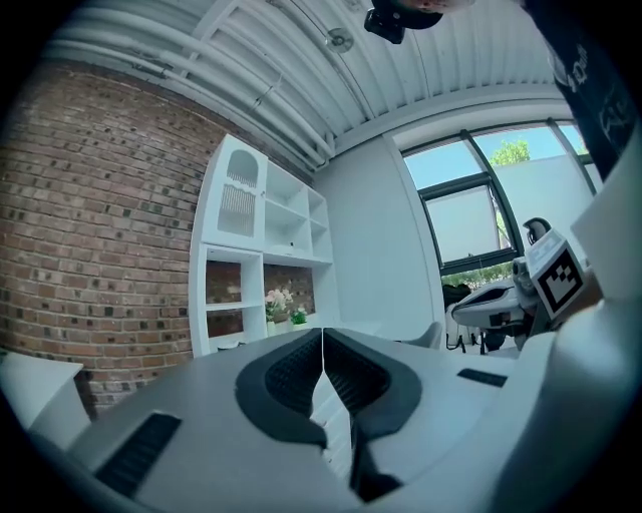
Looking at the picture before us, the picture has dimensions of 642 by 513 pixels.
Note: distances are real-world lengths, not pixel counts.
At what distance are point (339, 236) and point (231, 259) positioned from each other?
3.545 feet

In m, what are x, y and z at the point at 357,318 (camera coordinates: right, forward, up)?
(0.337, 1.288, -0.555)

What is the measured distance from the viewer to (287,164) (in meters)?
1.548

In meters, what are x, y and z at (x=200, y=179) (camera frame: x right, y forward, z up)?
(-0.766, 0.760, 0.492)

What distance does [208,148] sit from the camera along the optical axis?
31.68 inches

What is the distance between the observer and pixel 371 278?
131.5 centimetres

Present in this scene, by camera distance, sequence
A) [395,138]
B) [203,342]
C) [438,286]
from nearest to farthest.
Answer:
1. [203,342]
2. [438,286]
3. [395,138]

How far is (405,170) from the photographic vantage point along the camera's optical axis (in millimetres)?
1283

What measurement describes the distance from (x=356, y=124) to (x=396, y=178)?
937 millimetres

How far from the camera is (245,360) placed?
2.52 inches

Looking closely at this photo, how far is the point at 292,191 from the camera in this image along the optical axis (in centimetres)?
120.9

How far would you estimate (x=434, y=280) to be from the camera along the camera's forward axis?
3.485 feet

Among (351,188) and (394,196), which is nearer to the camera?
(394,196)

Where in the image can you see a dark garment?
(583, 90)

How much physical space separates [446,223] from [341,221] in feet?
3.759

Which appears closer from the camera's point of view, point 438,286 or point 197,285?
point 197,285

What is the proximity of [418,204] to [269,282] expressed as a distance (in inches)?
56.63

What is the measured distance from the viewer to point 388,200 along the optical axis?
1.340m
